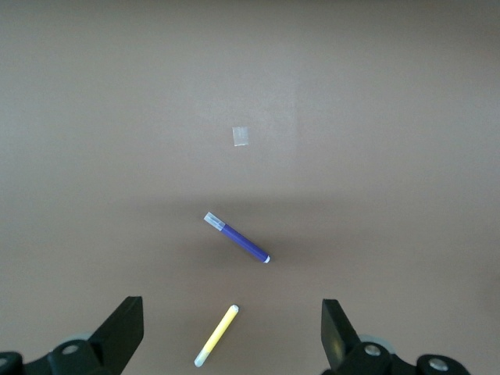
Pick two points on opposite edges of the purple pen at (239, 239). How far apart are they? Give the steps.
Physical size ≈ 13.2 cm
Edges: (206, 215), (269, 261)
Apparent size = sqrt((269 - 206)^2 + (261 - 215)^2) = 78 px
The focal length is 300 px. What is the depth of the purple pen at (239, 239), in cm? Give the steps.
Depth = focal length * physical size / apparent size = 300 * 13.2 / 78 = 50.8 cm
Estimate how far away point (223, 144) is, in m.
0.498
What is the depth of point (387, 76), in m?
0.482
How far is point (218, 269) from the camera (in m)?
0.526
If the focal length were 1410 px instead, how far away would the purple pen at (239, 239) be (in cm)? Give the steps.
Depth = focal length * physical size / apparent size = 1410 * 13.2 / 78 = 238.6 cm
